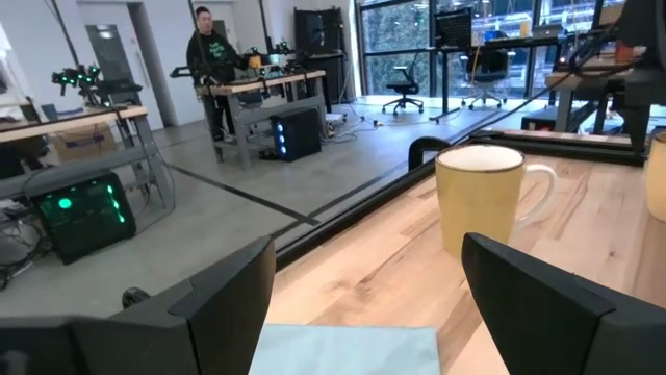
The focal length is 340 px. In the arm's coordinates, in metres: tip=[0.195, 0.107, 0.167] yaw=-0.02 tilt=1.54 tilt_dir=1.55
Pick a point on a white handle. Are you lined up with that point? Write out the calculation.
White handle: pixel (537, 168)
Where the gripper would land if lowered vertically: below the image
Error right in the image ≈ 0.208 m
Error up in the image ≈ 0.263 m
Image right, in the arm's axes = (cos(yaw), sin(yaw)) = (cos(-0.02), sin(-0.02)) = (1.000, -0.020)
Image up, in the arm's axes = (-sin(yaw), cos(yaw)) = (0.020, 1.000)
Move = error right × image right + error up × image up = 0.208 × (1.000, -0.020) + 0.263 × (0.020, 1.000) = (0.213, 0.259) m
Target = tip + move = (0.195, 0.107) + (0.213, 0.259) = (0.408, 0.366) m
Distance to move = √(0.213² + 0.259²) = 0.335 m
Lined up (within 0.02 m)? 0.335 ≥ 0.02, so no
